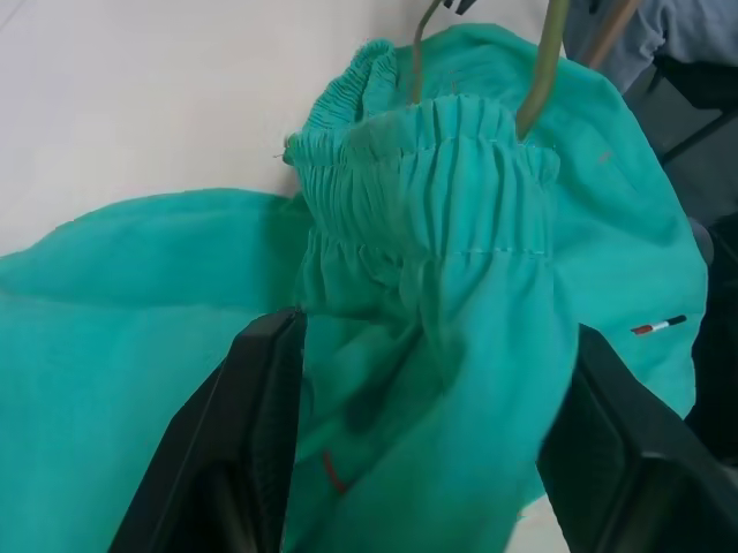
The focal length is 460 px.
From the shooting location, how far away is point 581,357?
0.07 m

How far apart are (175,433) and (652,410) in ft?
0.22

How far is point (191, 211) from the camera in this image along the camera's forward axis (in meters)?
0.19

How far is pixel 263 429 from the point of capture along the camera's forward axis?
0.220 ft

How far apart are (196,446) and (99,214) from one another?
0.15m

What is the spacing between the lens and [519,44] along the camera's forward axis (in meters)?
0.25

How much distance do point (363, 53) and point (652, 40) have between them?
941 millimetres

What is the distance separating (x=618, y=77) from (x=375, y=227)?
1.12 meters

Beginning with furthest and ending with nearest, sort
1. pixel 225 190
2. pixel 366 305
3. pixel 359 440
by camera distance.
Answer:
pixel 225 190
pixel 366 305
pixel 359 440

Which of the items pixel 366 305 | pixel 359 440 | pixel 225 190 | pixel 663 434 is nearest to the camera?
pixel 663 434

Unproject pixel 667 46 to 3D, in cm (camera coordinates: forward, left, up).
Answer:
(91.8, -61.3, 48.0)

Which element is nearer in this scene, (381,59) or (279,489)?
(279,489)

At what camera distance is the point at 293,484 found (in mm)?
88

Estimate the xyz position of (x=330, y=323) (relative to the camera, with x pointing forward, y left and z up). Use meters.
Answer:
(0.116, 0.009, -0.011)

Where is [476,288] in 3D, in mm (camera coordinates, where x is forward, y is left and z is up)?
(69, -17, -1)

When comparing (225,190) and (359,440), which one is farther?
(225,190)

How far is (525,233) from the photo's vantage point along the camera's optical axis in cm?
7.2

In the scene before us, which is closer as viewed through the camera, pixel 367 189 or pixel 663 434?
pixel 663 434

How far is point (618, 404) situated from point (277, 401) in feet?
0.17

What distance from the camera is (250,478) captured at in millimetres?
62

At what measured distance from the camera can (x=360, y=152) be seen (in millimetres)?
99

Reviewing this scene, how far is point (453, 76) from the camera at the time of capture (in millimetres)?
246

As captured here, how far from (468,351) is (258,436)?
32 millimetres
